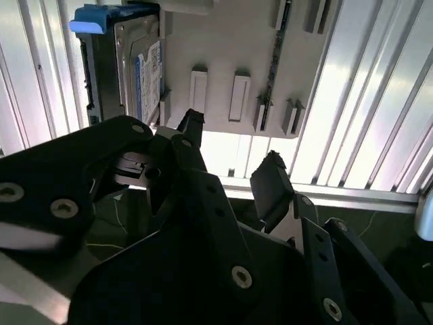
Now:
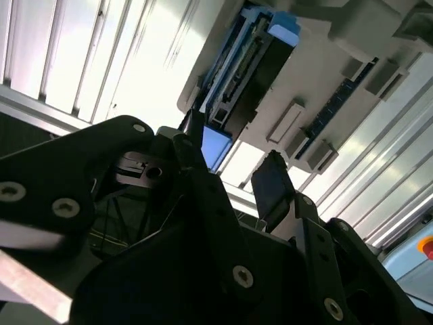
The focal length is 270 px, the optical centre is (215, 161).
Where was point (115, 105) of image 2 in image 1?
hidden
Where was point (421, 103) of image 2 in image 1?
[383, 18]
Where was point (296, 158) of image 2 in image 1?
[261, 129]
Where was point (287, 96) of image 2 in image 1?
[229, 72]
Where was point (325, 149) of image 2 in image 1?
[290, 110]
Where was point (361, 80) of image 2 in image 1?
[286, 25]
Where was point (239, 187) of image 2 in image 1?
[228, 175]
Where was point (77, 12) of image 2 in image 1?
[21, 75]
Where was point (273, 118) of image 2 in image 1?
[225, 98]
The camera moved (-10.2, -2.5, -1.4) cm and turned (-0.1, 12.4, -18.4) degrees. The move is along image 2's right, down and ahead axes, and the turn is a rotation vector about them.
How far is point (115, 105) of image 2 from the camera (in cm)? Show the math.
Same point in image 1: hidden, so can't triangulate
Depth ~ 32.6 cm
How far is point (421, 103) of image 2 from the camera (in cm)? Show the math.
Same point in image 1: (383, 18)
Lens distortion: small
Without the rotation = (383, 18) rotated by (0.1, -12.4, 18.4) degrees = (342, 79)
Disparity in x = 342 - 421 = -79 px
Pixels from centre = 342 - 215 = 127 px
Depth = (focal length * move right - pixels from centre * move ahead) / disparity = (270 * (-10.2) - 127 * (-1.4)) / (-79) = (-2754 - (-177.8)) / (-79) = -2576.2 / (-79) = 32.6 cm
